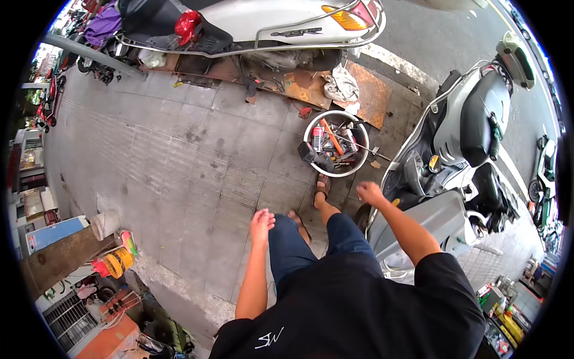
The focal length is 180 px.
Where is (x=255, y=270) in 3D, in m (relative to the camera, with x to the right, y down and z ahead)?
(-0.096, 0.260, 0.468)

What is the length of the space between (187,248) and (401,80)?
232.1 cm

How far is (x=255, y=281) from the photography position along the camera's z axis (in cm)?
44.4

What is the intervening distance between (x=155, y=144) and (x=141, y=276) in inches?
61.57

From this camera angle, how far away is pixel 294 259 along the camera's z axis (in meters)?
0.60

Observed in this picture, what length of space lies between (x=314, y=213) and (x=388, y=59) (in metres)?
1.39

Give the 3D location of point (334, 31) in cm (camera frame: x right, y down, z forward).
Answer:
(15.2, -49.5, 45.8)

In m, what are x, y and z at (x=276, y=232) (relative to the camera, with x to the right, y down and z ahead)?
(-0.051, 0.207, 0.692)

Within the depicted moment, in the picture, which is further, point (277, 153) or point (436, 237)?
point (277, 153)

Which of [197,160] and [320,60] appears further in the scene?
[197,160]

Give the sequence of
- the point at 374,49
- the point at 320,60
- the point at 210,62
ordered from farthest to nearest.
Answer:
the point at 374,49 > the point at 210,62 > the point at 320,60

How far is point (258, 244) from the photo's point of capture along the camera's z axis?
20.89 inches

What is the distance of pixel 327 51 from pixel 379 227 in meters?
0.91

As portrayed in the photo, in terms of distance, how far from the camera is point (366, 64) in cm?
116.7

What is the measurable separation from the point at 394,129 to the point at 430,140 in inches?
13.35

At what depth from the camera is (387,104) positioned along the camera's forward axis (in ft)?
3.67

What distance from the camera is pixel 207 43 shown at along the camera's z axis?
0.68 meters

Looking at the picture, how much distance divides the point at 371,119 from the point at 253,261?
112.6 cm

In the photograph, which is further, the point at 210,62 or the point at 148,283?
the point at 148,283

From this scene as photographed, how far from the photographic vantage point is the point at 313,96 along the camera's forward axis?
1.05 meters

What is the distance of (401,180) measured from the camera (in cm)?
93.2

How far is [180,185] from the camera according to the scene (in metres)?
1.30

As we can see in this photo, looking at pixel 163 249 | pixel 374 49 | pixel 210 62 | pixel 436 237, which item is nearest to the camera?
pixel 436 237
